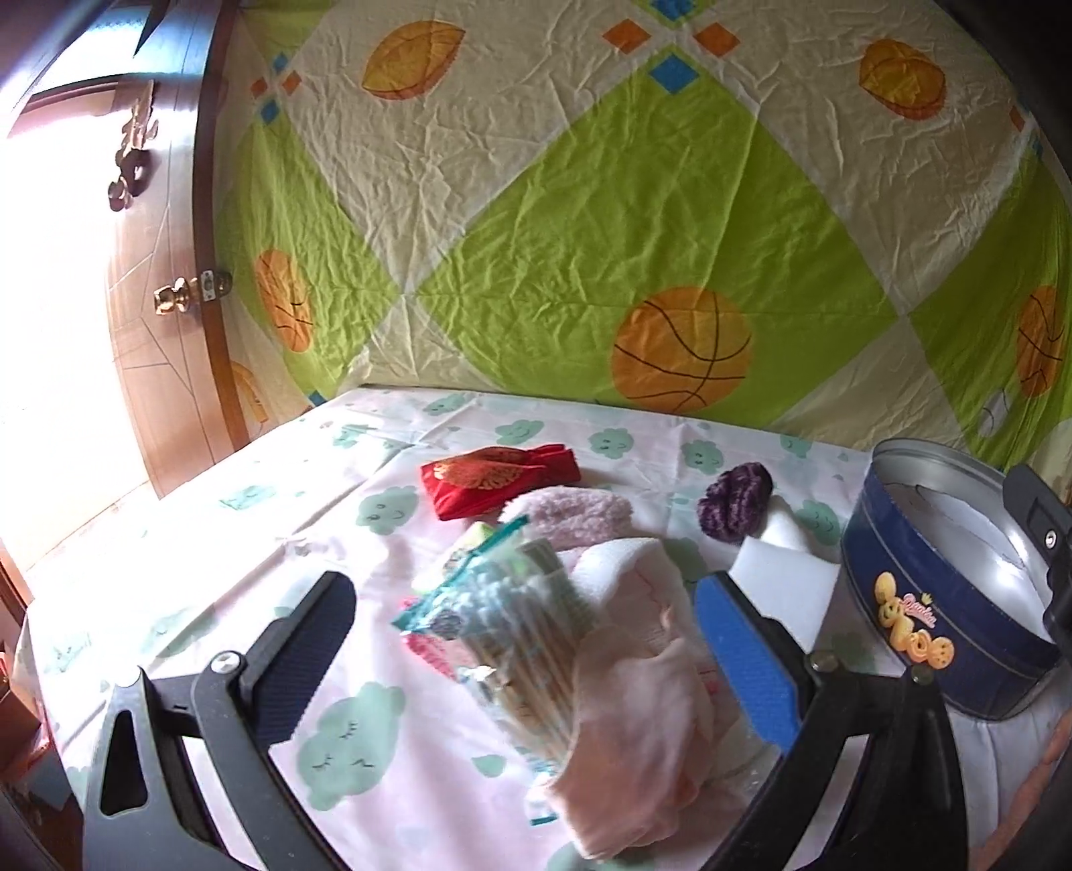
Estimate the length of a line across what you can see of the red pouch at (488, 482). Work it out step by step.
Physical span ≈ 11.8 cm
Endpoints: (430, 498), (576, 459)
Span in pixels = √((576 − 430)² + (498 − 459)²) = 151 px
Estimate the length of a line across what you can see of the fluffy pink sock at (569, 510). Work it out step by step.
Physical span ≈ 3.3 cm
Endpoints: (566, 487), (575, 548)
Span in pixels = √((575 − 566)² + (548 − 487)²) = 62 px
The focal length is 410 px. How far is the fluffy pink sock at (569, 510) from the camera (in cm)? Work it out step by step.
Depth = focal length × physical span ÷ span in pixels = 410 × 3.3 ÷ 62 = 21.8 cm
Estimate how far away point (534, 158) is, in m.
0.33
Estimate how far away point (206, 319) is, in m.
0.53
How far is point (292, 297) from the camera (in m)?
0.51
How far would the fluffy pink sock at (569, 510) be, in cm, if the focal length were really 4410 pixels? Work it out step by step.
Depth = focal length × physical span ÷ span in pixels = 4410 × 3.3 ÷ 62 = 234.7 cm
